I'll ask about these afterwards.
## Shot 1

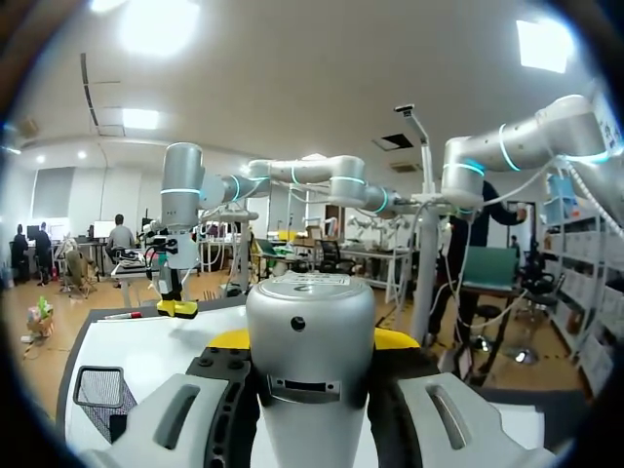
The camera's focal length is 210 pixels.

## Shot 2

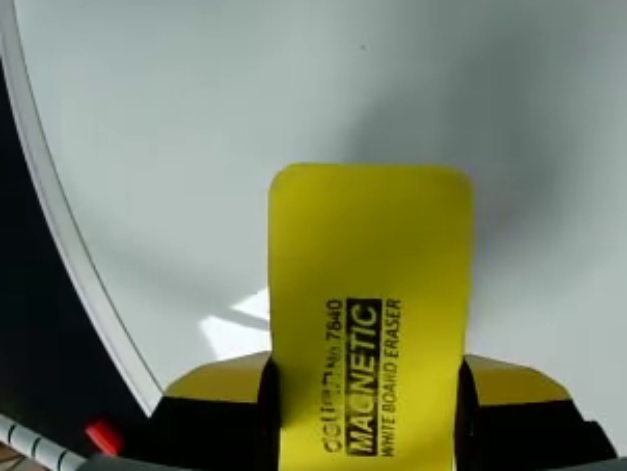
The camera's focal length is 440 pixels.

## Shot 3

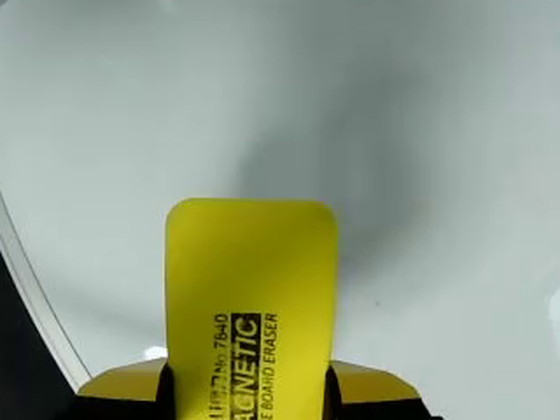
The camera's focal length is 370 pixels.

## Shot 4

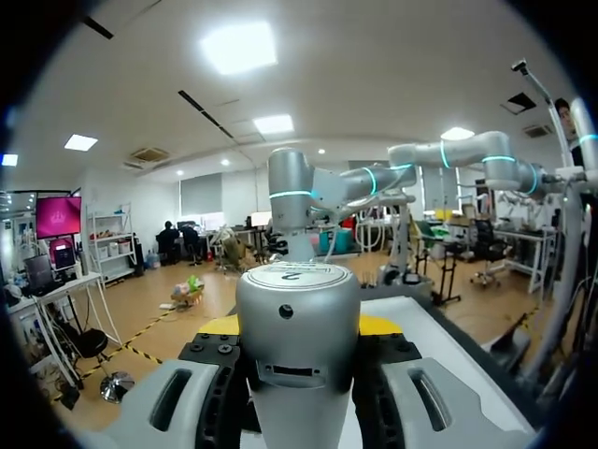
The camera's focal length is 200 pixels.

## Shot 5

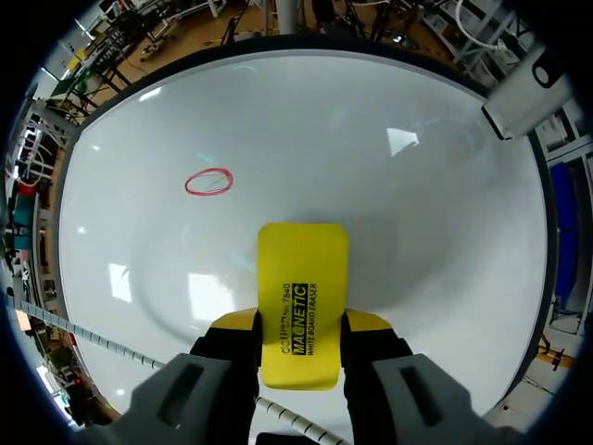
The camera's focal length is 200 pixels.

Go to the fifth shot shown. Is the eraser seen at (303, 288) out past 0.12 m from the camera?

no

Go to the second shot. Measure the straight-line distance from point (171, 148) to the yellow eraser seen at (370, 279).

0.13 m

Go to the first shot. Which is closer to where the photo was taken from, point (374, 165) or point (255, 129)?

point (255, 129)

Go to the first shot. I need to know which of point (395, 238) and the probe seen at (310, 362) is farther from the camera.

point (395, 238)

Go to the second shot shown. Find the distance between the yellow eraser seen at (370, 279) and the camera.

0.09 m

